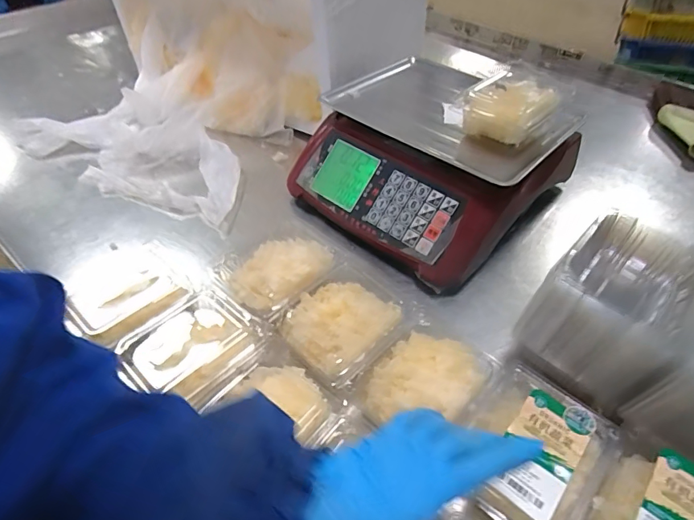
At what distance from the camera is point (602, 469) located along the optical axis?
380mm

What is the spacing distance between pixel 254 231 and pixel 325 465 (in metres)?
0.405

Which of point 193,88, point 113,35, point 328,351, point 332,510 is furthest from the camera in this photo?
point 113,35

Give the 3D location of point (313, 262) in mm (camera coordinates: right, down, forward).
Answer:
(-38, 3, 528)

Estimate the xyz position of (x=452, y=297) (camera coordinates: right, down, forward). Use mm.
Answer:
(134, 47, 557)

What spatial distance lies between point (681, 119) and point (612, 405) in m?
0.711

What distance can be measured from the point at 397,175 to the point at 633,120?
64.3 centimetres

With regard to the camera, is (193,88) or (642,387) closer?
(642,387)

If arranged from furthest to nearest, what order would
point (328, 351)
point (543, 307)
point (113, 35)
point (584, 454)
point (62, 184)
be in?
point (113, 35)
point (62, 184)
point (328, 351)
point (543, 307)
point (584, 454)

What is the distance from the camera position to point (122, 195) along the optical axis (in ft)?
2.375

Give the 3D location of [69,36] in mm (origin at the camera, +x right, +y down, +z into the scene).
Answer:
(-748, -609, 1279)

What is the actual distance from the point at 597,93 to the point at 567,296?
825 millimetres

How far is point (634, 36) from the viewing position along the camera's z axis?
5.406 ft

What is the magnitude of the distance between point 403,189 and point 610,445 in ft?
1.216

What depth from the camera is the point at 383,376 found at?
0.441 meters

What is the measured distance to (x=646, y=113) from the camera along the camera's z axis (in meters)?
0.908

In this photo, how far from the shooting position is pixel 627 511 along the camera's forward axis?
0.347 meters

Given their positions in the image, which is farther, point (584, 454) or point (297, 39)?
point (297, 39)

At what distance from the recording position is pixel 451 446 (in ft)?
0.955

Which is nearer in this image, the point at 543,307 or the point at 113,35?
the point at 543,307

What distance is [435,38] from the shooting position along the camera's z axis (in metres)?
1.199

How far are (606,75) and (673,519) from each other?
0.994 m

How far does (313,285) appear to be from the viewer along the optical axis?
1.685 feet
